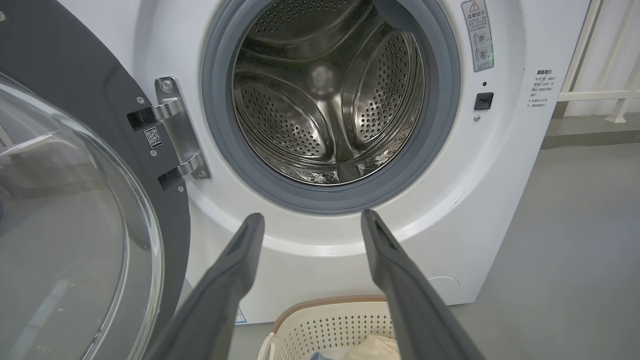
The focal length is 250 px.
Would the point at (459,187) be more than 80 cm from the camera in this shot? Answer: No.
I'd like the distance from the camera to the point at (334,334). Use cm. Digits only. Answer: 46.7
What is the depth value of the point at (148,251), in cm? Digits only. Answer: 23.3
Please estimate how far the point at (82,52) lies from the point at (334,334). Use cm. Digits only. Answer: 53.8
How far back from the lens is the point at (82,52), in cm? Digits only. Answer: 18.4
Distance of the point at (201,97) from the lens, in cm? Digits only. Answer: 28.2
